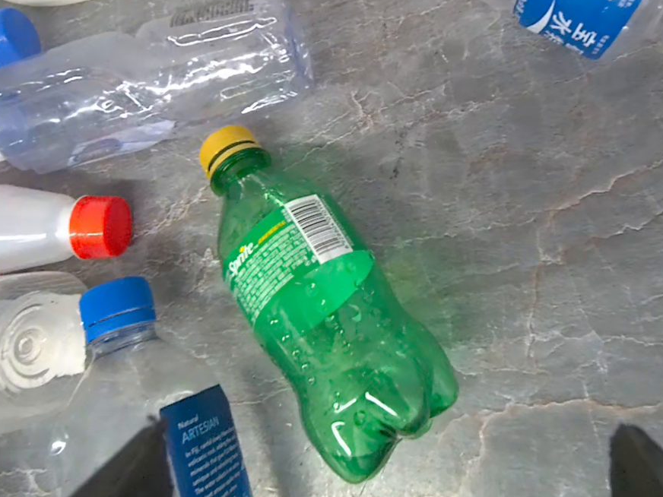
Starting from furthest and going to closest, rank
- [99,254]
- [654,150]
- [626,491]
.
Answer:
1. [99,254]
2. [654,150]
3. [626,491]

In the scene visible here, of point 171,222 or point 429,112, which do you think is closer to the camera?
point 429,112

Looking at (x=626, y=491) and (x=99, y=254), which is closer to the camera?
(x=626, y=491)

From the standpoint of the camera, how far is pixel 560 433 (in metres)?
0.242

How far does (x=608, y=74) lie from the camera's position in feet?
0.789

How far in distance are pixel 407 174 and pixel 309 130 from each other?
0.059 m

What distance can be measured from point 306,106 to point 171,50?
7.4 cm

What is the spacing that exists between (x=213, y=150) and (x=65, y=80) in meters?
0.076

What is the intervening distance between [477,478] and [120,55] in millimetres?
251

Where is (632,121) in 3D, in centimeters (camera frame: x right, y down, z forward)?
(15.2, -5.9, 23.7)

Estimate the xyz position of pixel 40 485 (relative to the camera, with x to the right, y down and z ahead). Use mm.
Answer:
(-147, 111, 305)

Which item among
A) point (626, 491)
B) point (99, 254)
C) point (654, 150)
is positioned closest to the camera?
point (626, 491)

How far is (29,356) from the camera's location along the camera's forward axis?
9.99 inches

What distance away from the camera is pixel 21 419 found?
0.822ft

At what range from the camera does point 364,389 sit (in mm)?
198

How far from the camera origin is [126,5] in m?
0.310

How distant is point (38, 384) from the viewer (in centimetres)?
25.9

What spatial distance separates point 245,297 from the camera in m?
0.223

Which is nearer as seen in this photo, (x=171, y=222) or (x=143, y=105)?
(x=143, y=105)

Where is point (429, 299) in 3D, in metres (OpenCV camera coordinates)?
(0.051, 0.023, 0.258)

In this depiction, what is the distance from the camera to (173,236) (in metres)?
0.295

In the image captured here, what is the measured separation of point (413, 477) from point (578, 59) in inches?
8.31

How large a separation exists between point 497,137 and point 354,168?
0.251ft
